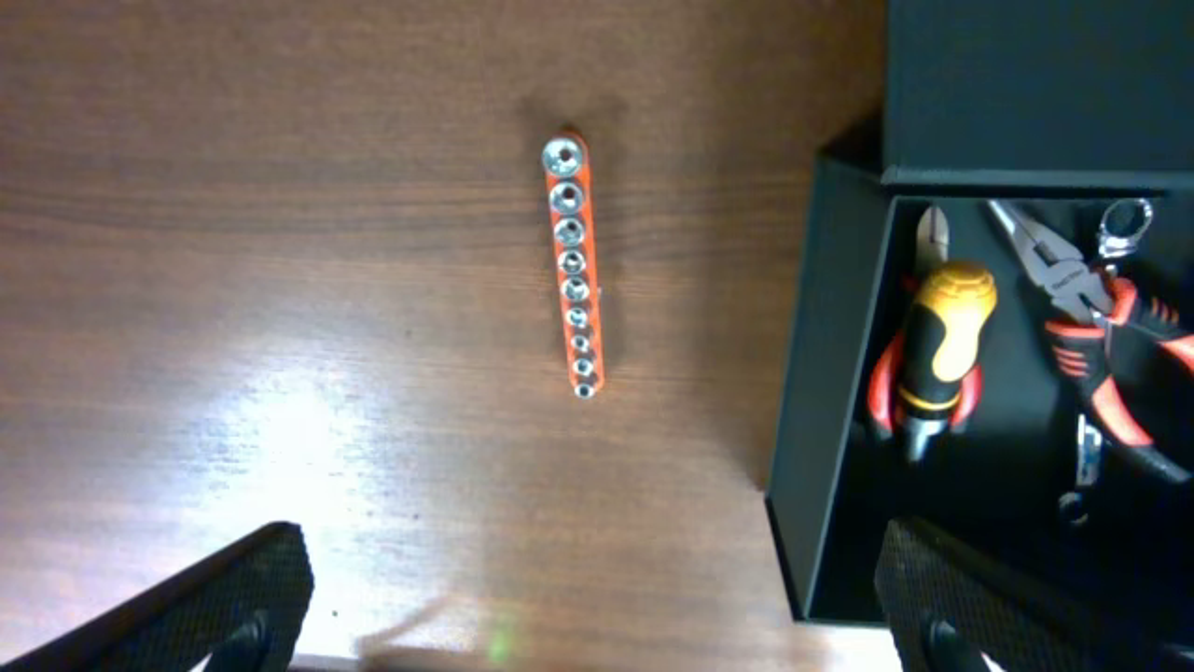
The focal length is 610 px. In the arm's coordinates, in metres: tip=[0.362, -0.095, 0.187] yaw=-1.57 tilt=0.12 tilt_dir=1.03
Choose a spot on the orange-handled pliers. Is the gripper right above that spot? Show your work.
Orange-handled pliers: at (1105, 307)
Going straight down, the gripper lands at: (641, 246)
Gap right in the image ≈ 0.190 m
Gap up in the image ≈ -0.013 m
Image right, in the arm's axes = (cos(yaw), sin(yaw)) = (cos(-1.57), sin(-1.57)) = (0.001, -1.000)
Image up, in the arm's axes = (-sin(yaw), cos(yaw)) = (1.000, 0.001)
Move = gap right * image right + gap up * image up = 0.190 * (0.001, -1.000) + (-0.013) * (1.000, 0.001) = (-0.013, -0.190) m
New position = tip + move = (0.362, -0.095) + (-0.013, -0.190) = (0.349, -0.285) m
Length of the move = sqrt((-0.013)^2 + (-0.190)^2) = 0.190 m
Lined up (within 0.02 m)? 0.190 >= 0.02, so no
